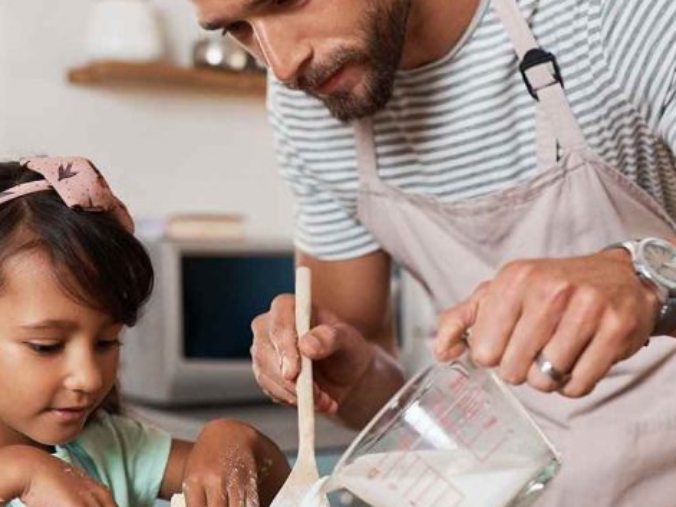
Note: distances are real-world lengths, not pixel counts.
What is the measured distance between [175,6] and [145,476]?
1.55 m

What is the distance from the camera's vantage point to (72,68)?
2.62 m

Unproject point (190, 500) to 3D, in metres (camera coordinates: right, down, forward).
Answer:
(-0.14, 0.23, 1.18)

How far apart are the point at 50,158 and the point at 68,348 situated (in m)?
0.23

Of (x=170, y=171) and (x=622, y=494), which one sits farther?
(x=170, y=171)

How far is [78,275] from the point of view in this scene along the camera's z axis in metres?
1.31

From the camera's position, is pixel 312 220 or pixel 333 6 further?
pixel 312 220

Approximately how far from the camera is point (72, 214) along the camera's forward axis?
1.34m

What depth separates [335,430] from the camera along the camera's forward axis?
235 centimetres

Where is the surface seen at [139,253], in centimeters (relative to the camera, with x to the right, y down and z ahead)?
(-21, 0, 140)

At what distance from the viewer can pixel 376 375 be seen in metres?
1.56

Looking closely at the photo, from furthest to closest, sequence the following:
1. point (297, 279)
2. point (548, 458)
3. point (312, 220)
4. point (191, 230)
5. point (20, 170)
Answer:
point (191, 230), point (312, 220), point (20, 170), point (297, 279), point (548, 458)

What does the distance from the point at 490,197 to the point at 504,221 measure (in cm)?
4

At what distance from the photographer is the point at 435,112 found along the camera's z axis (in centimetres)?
151

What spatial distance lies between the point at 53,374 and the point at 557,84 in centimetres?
62

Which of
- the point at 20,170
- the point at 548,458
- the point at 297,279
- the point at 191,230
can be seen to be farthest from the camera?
the point at 191,230

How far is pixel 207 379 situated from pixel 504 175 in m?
1.12

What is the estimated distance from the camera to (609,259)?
37.8 inches

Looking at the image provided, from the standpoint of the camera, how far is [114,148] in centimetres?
269

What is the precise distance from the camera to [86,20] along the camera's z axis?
2634 mm

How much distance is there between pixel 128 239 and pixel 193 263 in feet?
3.73

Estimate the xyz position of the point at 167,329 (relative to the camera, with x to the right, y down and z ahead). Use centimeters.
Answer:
(-33, 15, 247)

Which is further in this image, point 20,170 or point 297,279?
point 20,170
